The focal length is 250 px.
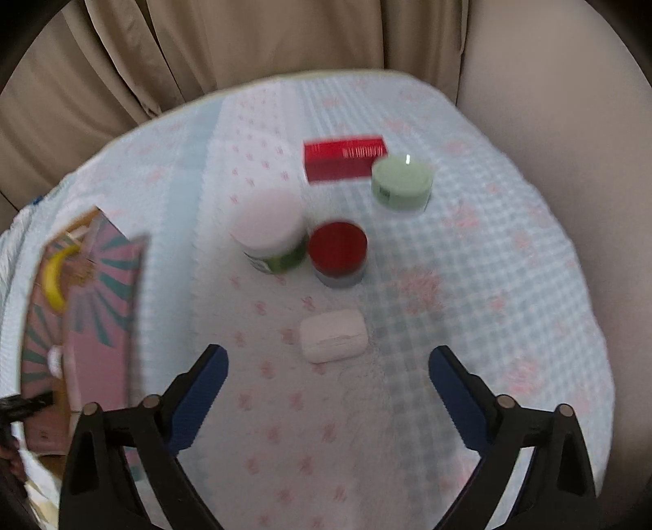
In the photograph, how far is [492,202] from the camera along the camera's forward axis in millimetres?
264

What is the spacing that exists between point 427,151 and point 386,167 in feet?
0.395

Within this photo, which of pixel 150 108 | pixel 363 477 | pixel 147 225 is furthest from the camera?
pixel 150 108

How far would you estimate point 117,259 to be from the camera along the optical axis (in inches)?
8.99

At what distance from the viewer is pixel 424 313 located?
217 mm

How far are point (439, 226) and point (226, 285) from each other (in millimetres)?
240

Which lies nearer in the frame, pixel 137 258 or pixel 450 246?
pixel 450 246

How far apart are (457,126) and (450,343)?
0.395 meters

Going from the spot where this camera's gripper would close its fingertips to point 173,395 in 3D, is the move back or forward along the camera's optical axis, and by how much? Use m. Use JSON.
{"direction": "back", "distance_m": 0.063}

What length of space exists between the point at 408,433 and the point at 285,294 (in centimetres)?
17.1

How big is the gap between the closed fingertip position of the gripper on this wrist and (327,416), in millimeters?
96

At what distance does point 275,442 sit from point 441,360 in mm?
162

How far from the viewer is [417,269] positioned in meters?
0.237

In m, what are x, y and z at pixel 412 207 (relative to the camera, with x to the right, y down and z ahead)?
(0.092, -0.075, 0.248)

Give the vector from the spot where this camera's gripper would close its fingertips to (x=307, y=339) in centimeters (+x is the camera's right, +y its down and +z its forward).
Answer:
(-1.7, 1.5, 7.6)

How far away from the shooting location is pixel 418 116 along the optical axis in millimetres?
366

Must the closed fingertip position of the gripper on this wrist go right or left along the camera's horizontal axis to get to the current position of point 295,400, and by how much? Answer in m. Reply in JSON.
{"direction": "left", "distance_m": 0.027}

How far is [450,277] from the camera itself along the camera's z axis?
0.748 ft

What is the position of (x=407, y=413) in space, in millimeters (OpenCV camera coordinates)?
(67, 112, 178)

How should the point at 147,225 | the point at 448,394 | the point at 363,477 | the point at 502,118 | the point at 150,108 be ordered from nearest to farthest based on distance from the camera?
the point at 448,394 → the point at 363,477 → the point at 147,225 → the point at 502,118 → the point at 150,108

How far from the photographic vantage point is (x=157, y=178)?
1.131 feet

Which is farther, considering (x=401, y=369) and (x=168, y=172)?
(x=168, y=172)

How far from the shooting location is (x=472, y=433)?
6.1 centimetres

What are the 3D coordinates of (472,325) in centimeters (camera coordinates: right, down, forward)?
(13.6, 4.5, 20.2)

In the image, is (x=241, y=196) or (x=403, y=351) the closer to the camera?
(x=403, y=351)

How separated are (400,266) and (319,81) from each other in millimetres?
495

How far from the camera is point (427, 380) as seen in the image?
188 mm
